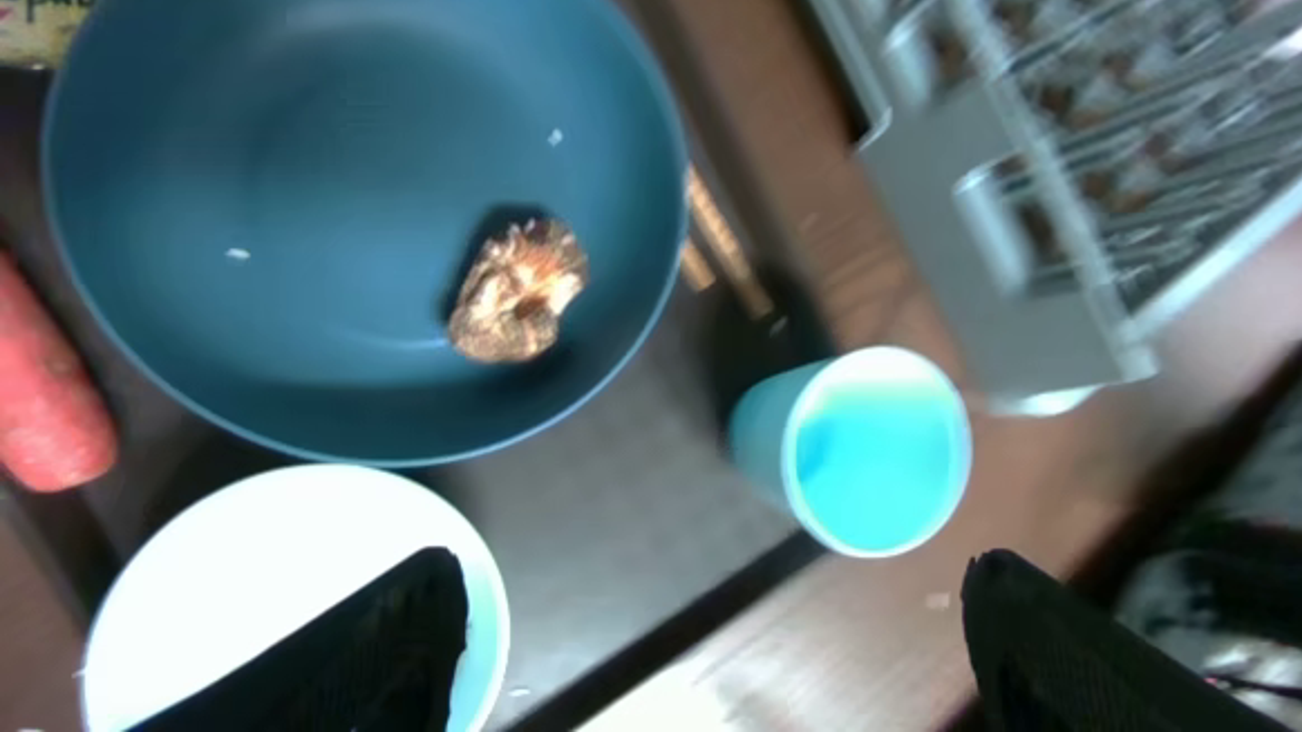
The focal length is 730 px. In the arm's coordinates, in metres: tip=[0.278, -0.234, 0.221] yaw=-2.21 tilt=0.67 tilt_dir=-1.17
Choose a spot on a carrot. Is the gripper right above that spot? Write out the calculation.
Carrot: at (57, 430)
Spot straight below the gripper: (515, 464)
Gap right in the image ≈ -0.144 m
Gap up in the image ≈ 0.015 m
Image right, in the arm's axes = (cos(yaw), sin(yaw)) = (cos(-2.21), sin(-2.21)) = (-0.597, -0.803)
Image up, in the arm's axes = (-sin(yaw), cos(yaw)) = (0.803, -0.597)
Move = gap right × image right + gap up × image up = -0.144 × (-0.597, -0.803) + 0.015 × (0.803, -0.597) = (0.098, 0.107) m
New position = tip + move = (0.278, -0.234) + (0.098, 0.107) = (0.376, -0.127) m
Distance to move = √(0.098² + 0.107²) = 0.145 m
Lined up (within 0.02 m)? 0.145 ≥ 0.02, so no
